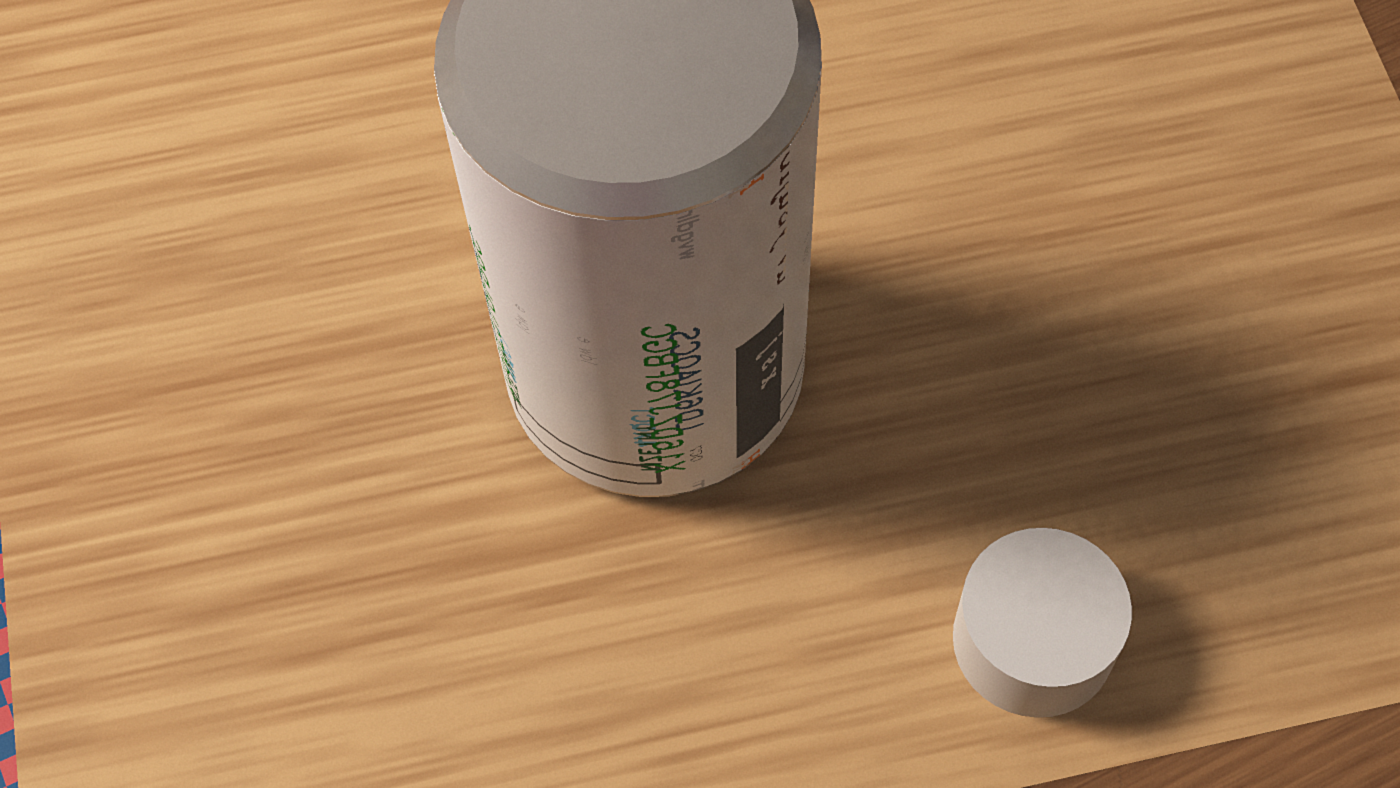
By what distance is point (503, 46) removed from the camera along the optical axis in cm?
33.5

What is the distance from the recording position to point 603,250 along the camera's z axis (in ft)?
1.10

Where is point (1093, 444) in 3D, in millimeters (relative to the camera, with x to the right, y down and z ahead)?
(86, 11, 435)

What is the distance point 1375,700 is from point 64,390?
0.29m

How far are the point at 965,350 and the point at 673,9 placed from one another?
0.14 meters

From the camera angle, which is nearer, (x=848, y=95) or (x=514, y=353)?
(x=514, y=353)

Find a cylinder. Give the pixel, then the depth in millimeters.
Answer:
(1041, 622), 395 millimeters

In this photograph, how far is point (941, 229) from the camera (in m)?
0.46

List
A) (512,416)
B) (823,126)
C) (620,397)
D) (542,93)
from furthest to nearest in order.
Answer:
(823,126) > (512,416) > (620,397) > (542,93)

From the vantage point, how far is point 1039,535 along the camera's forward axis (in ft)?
1.32

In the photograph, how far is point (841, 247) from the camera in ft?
1.50

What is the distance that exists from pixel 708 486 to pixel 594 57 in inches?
4.80

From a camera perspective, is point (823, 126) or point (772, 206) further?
point (823, 126)

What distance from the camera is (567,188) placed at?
0.32 m

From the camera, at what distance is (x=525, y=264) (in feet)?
1.15

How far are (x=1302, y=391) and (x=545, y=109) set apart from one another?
0.20 meters

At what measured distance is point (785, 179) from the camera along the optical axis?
33.9 cm

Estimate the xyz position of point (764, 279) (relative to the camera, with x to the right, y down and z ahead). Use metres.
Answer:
(0.012, -0.021, 0.362)
